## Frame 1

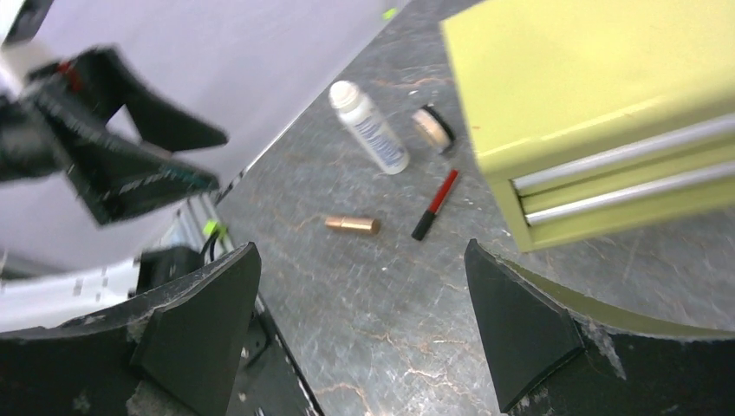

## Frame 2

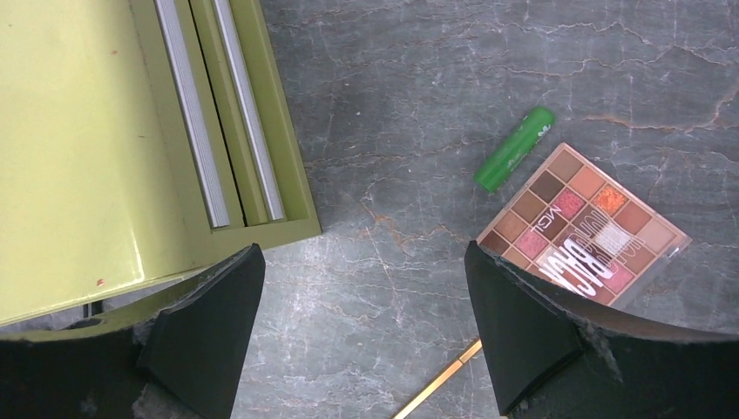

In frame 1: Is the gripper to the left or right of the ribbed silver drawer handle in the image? Left
